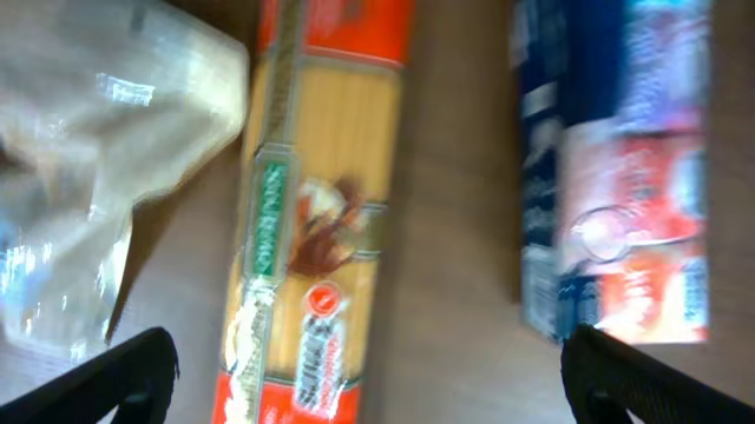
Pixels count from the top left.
How far from the tips of my gripper is the multicoloured tissue pack located at column 611, row 54?
about 17.1 centimeters
How should I move, left or right, to get my gripper in line with the orange spaghetti pack located at column 334, row 41?
left
If the gripper moves 7.9 centimeters in the direction it points, is it still short of the orange spaghetti pack located at column 334, row 41, or not?
yes
Gripper vs the orange spaghetti pack located at column 334, row 41 in the camera picture: move up or move down to point straight at it?
up
